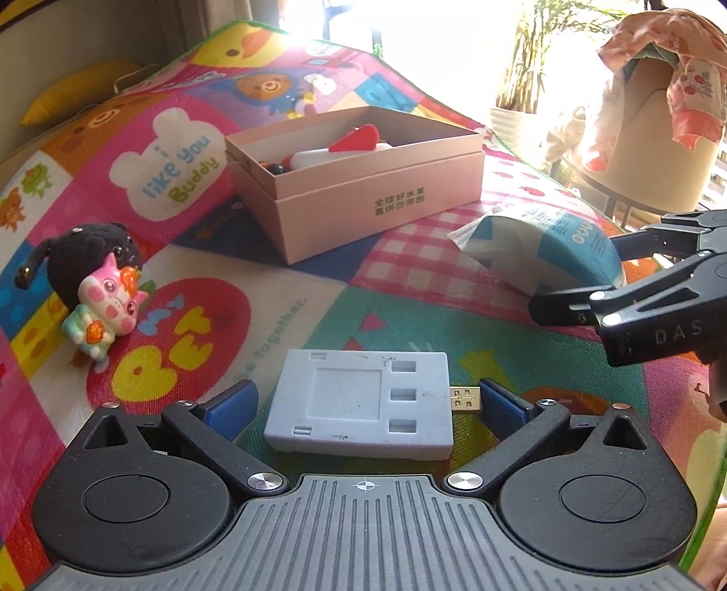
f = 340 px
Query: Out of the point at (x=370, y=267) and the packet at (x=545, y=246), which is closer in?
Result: The packet at (x=545, y=246)
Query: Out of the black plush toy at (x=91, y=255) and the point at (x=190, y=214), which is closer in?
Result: The black plush toy at (x=91, y=255)
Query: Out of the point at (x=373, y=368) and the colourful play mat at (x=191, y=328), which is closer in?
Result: The point at (x=373, y=368)
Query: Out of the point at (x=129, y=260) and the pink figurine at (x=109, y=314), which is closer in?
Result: The pink figurine at (x=109, y=314)
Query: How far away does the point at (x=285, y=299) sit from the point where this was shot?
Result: 22.1 centimeters
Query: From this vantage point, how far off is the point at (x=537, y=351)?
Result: 17.5 centimeters
